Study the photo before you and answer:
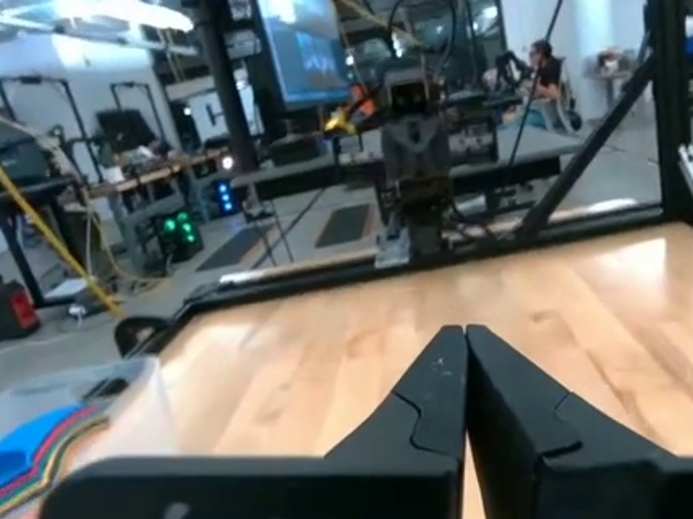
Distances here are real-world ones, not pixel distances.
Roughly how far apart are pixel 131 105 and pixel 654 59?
5.760 meters

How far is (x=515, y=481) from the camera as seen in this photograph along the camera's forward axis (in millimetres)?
69

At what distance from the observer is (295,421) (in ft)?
1.546

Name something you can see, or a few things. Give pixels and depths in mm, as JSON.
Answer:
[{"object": "cups", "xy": [5, 459], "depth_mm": 376}]

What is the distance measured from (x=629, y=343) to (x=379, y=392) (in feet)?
0.757

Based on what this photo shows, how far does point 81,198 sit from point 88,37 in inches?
76.11

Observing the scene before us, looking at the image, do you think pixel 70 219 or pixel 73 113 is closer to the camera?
pixel 70 219

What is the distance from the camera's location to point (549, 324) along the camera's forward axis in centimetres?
51.4

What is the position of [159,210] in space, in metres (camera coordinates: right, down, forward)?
(-1.746, -0.459, 5.264)

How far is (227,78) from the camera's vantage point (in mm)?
1213

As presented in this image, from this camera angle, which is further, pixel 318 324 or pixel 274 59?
pixel 274 59

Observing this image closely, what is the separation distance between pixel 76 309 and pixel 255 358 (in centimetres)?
410.7

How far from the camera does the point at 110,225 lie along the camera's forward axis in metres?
5.049

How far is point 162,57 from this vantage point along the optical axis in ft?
19.231

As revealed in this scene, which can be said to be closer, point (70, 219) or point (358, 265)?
point (358, 265)

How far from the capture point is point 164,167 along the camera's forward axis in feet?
18.016

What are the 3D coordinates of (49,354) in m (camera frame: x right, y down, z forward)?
(-1.856, 0.607, 3.570)

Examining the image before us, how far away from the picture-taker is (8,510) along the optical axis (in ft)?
1.088
